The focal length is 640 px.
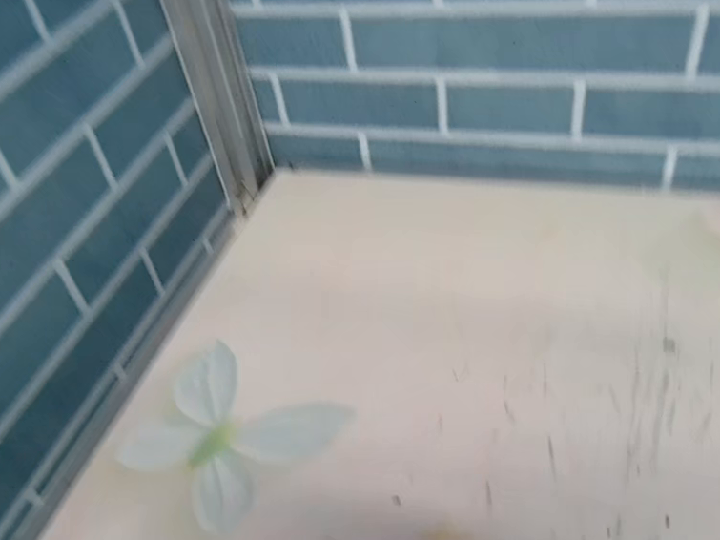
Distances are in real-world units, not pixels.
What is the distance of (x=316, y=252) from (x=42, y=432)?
0.627 ft

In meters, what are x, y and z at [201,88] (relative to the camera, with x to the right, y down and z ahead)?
(-0.115, -0.118, 0.495)

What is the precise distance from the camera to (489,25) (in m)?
0.43

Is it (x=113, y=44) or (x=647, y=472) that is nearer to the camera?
(x=647, y=472)

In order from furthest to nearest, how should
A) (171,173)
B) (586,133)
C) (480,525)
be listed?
(171,173) → (586,133) → (480,525)

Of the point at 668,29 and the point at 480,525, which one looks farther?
the point at 668,29

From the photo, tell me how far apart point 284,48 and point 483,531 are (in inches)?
14.05

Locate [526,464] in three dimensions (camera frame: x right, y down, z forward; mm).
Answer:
(77, 86, 285)

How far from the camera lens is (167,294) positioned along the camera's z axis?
0.48m

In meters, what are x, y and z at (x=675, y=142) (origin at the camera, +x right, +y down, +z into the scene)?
(0.212, -0.076, 0.434)

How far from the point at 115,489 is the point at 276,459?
0.264 ft

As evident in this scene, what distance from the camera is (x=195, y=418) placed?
1.107 ft

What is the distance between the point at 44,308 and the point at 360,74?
0.848 feet

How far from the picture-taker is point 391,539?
0.879 feet

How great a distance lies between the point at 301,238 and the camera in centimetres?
43.6

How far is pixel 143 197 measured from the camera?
453 millimetres

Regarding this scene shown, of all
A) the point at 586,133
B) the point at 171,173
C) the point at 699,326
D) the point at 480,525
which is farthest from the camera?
the point at 171,173

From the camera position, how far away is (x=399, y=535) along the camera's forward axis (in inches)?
10.59

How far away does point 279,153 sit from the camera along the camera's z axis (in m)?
0.55

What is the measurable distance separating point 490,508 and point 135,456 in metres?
0.18

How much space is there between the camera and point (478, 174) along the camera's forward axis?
48.5 centimetres

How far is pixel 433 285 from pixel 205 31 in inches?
9.16
